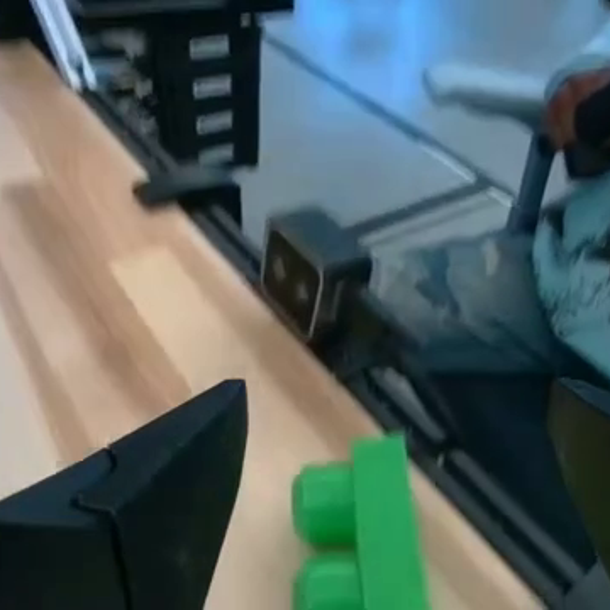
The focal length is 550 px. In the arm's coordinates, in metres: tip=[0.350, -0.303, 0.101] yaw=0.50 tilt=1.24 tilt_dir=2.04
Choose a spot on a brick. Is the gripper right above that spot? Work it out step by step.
Brick: at (358, 526)
Where the gripper would land: (373, 568)
Gap right in the picture ≈ -0.004 m
Gap up in the picture ≈ 0.012 m
Picture right, in the arm's axes = (cos(yaw), sin(yaw)) = (cos(0.50), sin(0.50)) = (0.878, 0.479)
Picture up, in the arm's axes = (-sin(yaw), cos(yaw)) = (-0.479, 0.878)
Move = gap right × picture right + gap up × picture up = -0.004 × (0.878, 0.479) + 0.012 × (-0.479, 0.878) = (-0.009, 0.009) m
Target = tip + move = (0.350, -0.303) + (-0.009, 0.009) = (0.341, -0.294) m
Distance to move = √((-0.009)² + 0.009²) = 0.013 m
Lined up (within 0.02 m)? 0.013 < 0.02, so yes
